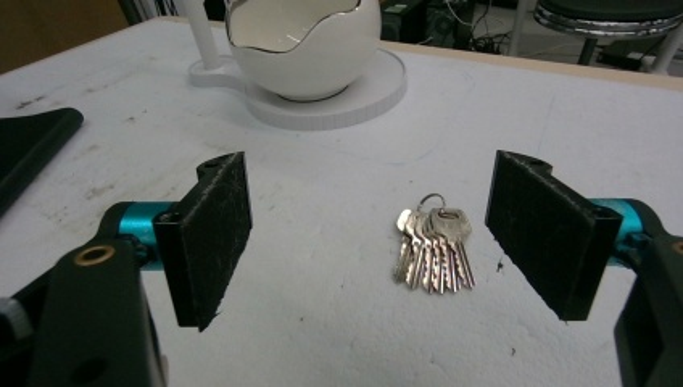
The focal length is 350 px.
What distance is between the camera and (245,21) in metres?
0.318

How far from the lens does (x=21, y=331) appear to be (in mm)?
62

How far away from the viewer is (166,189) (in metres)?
0.265

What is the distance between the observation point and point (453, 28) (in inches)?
61.06

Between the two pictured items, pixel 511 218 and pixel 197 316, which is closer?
pixel 197 316

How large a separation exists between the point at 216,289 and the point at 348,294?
0.359 feet

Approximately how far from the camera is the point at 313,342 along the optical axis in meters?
0.167

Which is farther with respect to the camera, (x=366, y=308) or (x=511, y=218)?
(x=366, y=308)

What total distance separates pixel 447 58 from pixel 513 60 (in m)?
0.070

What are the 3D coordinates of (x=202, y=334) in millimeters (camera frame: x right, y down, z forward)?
(-70, 71, 176)

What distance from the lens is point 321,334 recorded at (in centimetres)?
17.0

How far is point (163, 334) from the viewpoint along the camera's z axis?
0.583 feet

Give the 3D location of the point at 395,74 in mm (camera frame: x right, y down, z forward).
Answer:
(54, -116, 346)

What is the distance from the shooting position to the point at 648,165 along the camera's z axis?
0.234 meters

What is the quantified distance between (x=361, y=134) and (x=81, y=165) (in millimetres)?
245

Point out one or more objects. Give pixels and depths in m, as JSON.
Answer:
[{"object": "keys", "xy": [434, 245], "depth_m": 0.198}]

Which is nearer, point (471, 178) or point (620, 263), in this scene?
point (620, 263)

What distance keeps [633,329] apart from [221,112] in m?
0.350
